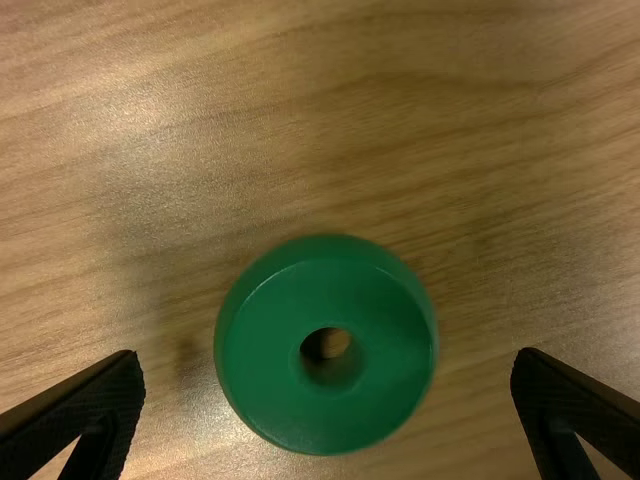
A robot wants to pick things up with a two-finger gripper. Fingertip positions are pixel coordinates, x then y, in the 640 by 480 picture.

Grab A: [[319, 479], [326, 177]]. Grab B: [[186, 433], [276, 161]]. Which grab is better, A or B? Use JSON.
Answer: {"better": "A", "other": "slips"}

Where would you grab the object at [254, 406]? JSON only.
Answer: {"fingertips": [[182, 363], [460, 310]]}

